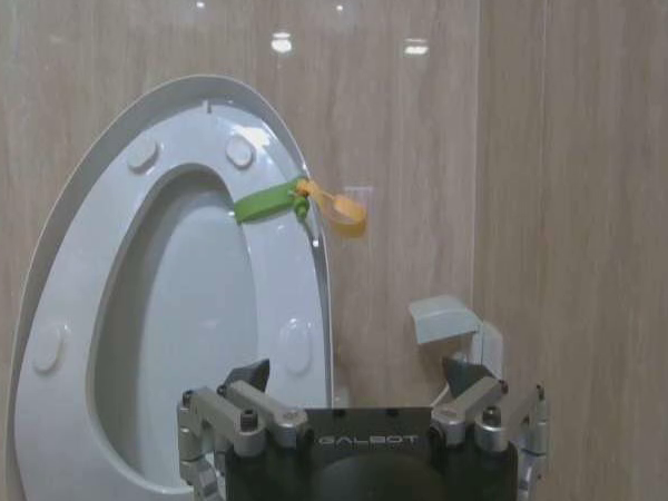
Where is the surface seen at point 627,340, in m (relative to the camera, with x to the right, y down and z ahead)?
(0.298, 0.068, 0.352)

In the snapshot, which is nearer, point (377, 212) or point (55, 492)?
point (55, 492)

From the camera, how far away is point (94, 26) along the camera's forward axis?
764 mm

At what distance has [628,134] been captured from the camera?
359mm

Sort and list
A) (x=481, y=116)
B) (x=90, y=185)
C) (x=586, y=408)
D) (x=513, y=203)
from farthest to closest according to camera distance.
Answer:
(x=481, y=116), (x=513, y=203), (x=90, y=185), (x=586, y=408)

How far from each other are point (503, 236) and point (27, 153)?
978mm

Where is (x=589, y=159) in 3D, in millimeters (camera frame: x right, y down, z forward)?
(302, -81, 415)

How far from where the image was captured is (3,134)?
78.0 cm

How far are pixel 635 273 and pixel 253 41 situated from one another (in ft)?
2.328

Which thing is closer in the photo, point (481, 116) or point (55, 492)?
point (55, 492)

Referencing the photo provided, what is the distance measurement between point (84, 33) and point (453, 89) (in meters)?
0.780

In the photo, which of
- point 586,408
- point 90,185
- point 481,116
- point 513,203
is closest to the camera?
point 586,408

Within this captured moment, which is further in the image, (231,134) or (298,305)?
(231,134)

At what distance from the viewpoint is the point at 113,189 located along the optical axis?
18.69 inches

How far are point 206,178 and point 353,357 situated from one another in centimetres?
44.1

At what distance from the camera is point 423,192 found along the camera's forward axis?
77.0 cm

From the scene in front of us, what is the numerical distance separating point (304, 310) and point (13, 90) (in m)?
0.792

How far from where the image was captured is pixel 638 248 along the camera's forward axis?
0.343 meters

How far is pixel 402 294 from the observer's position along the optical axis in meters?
0.780

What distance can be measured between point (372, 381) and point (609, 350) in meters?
0.479

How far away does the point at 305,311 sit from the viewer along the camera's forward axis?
0.427 m

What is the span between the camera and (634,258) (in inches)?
13.67

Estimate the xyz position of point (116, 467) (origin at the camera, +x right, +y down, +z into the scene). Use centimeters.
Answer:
(-26.0, 19.4, 42.8)
